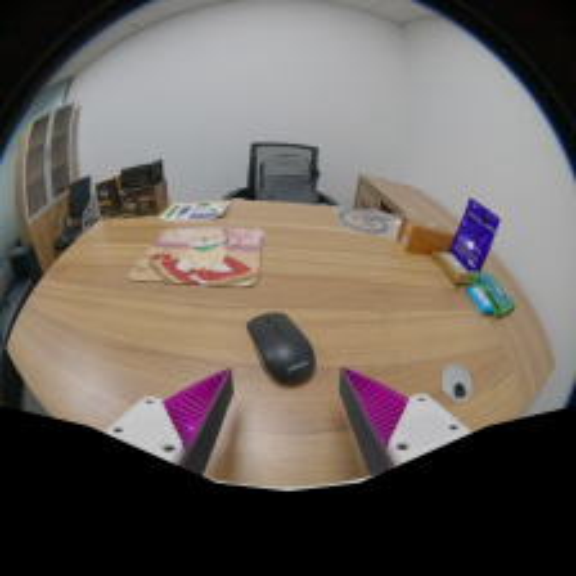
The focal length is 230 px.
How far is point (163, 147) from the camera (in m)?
1.402
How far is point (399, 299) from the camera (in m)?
0.375
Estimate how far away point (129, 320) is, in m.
0.283
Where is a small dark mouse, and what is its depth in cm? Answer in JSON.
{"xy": [286, 356], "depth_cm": 24.1}
